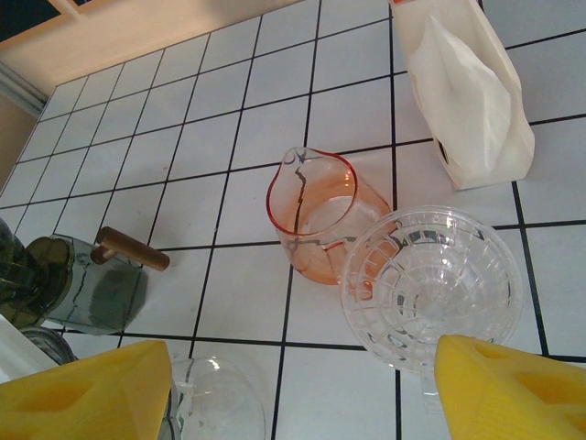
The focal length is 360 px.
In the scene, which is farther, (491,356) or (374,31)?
(374,31)

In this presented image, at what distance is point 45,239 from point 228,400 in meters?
0.241

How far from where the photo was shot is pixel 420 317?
0.282m

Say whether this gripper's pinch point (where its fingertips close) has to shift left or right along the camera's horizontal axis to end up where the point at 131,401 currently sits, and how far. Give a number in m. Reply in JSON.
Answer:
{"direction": "left", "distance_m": 0.035}

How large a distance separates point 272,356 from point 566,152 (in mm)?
306

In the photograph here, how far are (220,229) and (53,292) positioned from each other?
0.170 metres

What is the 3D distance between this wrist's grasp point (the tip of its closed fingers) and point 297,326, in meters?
0.241

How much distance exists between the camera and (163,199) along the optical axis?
0.474m

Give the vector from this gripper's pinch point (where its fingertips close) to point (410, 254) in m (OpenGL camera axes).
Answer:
(0.083, 0.013, -0.166)

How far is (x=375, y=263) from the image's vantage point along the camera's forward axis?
0.255 meters

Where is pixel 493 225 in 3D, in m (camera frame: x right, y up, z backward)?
(0.166, -0.002, -0.298)

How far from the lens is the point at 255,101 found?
0.486 meters

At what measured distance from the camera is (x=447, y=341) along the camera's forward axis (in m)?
0.086

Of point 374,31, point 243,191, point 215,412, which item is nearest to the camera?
point 215,412

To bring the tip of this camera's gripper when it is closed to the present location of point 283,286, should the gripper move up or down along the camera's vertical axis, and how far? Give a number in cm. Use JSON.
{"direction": "down", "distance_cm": 2.6}

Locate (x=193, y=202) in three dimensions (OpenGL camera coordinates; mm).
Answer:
(-123, 27, -449)

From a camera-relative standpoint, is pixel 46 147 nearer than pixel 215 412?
No

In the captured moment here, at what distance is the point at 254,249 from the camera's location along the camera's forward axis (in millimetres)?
382

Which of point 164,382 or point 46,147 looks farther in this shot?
point 46,147

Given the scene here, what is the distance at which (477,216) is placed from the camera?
306 millimetres

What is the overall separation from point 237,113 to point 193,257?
0.208 m

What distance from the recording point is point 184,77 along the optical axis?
0.583 metres

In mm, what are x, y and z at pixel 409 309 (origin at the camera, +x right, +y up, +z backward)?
(91, -67, -282)

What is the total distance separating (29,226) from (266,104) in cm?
43.1

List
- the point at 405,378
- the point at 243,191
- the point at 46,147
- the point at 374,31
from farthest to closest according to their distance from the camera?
the point at 46,147 → the point at 374,31 → the point at 243,191 → the point at 405,378

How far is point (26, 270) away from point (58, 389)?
260mm

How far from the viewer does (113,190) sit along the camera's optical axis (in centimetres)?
52.6
